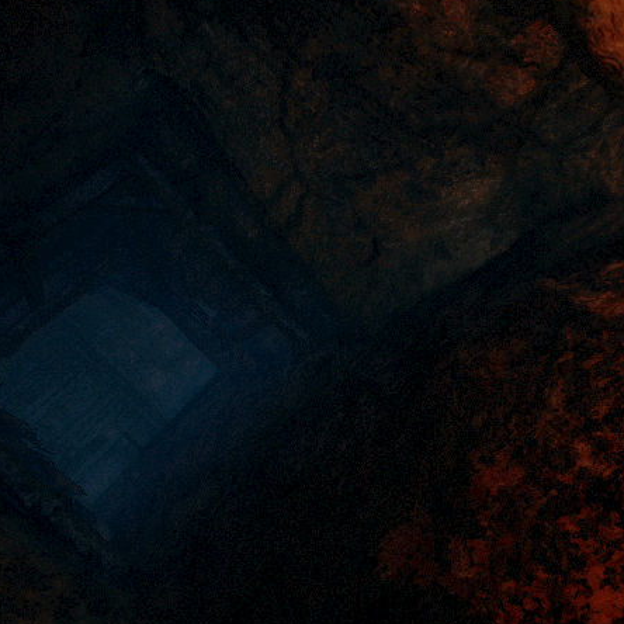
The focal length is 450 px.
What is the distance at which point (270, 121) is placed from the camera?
5.34 metres

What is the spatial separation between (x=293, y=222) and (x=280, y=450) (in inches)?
117

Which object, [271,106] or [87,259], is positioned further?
[87,259]

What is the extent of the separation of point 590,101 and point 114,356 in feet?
45.1

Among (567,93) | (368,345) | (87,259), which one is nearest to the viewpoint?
(567,93)

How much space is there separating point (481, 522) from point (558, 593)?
477 millimetres

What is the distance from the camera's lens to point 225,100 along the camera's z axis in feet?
17.6

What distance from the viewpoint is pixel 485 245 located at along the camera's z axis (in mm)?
5131

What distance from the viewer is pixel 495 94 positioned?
3.95m

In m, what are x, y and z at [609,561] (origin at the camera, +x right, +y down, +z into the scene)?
(1.12, 0.95, 1.78)

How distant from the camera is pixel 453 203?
16.4 feet

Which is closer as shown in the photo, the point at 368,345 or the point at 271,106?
the point at 271,106

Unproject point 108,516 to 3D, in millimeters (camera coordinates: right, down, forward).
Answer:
(-4485, 4508, 9227)

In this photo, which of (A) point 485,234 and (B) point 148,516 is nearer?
(A) point 485,234

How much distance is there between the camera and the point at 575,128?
155 inches

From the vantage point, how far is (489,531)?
85.4 inches

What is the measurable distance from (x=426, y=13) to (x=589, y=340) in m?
2.67

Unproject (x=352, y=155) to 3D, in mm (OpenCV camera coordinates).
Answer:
(411, -1720, 5174)

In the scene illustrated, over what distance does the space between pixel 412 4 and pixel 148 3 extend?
9.31 ft

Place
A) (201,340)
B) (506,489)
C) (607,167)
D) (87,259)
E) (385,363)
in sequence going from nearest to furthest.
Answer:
(506,489) → (607,167) → (385,363) → (87,259) → (201,340)

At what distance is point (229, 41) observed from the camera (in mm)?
4922

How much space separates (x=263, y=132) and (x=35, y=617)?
17.4 feet

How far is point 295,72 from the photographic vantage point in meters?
4.81
